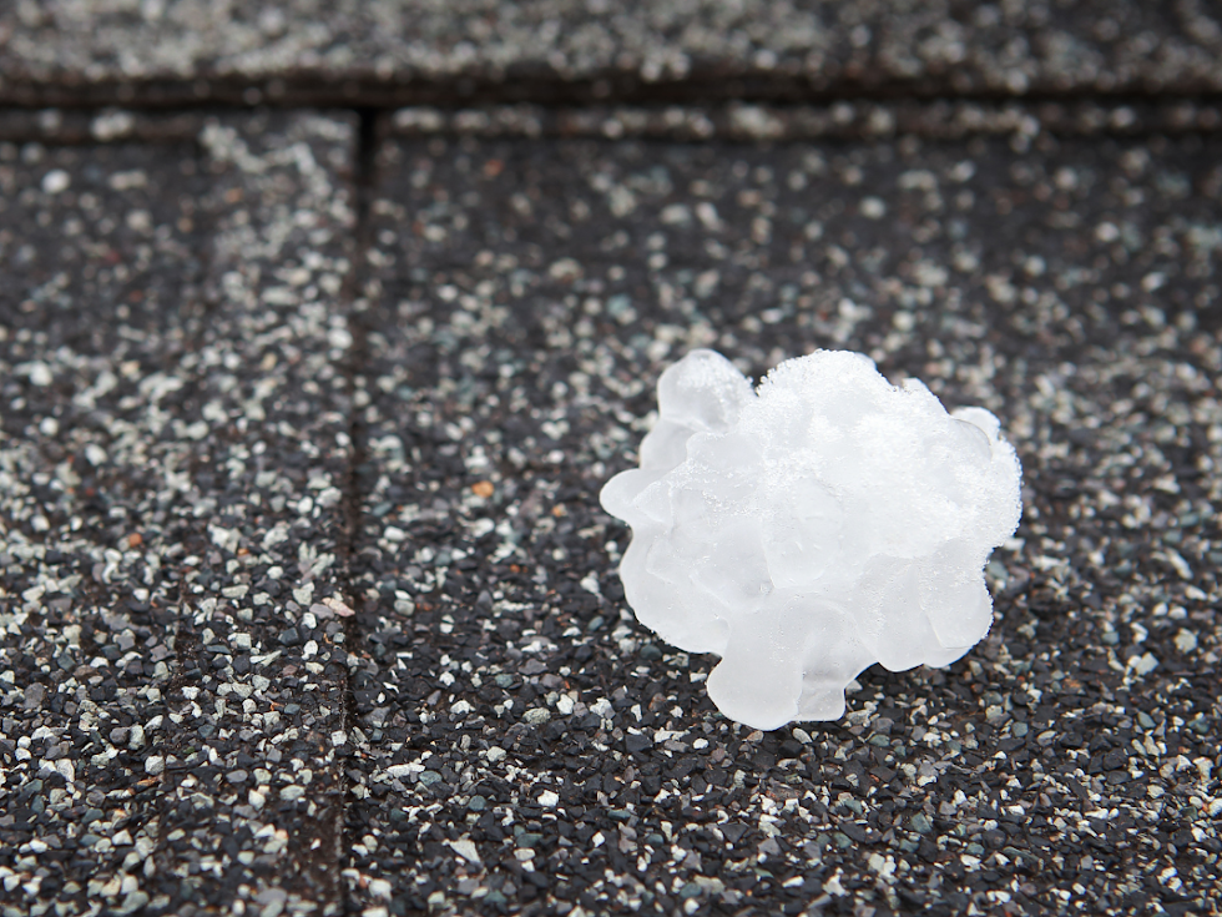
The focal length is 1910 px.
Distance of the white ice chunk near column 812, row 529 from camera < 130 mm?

no

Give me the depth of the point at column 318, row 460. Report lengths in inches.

9.5 in

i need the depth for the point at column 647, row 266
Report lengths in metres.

0.265 m

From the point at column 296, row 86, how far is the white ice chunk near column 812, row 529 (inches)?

4.6 in

